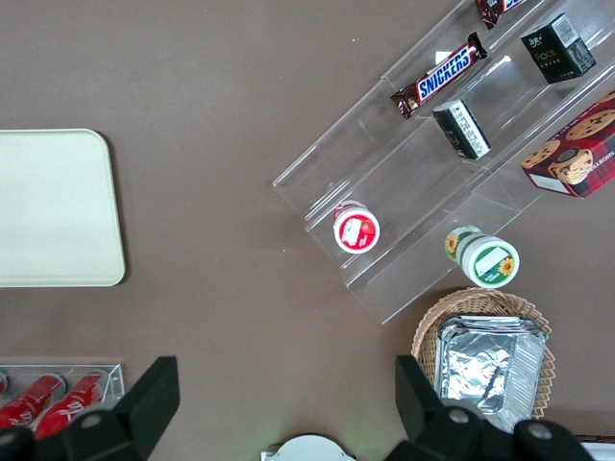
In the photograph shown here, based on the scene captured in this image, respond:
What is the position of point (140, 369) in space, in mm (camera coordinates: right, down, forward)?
(-314, 258, 697)

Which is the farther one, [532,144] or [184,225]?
[184,225]

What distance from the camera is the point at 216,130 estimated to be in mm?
584

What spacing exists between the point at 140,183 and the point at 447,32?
0.512 m

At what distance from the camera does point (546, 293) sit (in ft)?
2.130

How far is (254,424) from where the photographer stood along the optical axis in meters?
0.724

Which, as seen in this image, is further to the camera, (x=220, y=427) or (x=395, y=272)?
(x=220, y=427)

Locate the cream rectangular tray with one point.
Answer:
(53, 206)

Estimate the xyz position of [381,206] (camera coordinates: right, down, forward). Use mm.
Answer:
(109, -35, 610)

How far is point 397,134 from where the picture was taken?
22.95 inches

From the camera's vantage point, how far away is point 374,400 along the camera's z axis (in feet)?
2.313

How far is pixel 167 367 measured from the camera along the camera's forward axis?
0.426 feet

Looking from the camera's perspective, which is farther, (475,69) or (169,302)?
(169,302)

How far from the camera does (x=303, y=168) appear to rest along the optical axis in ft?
1.950

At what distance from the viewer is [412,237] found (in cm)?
61.8

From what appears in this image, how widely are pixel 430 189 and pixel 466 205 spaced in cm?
7.0

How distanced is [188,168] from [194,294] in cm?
21.6

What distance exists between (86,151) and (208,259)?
250mm
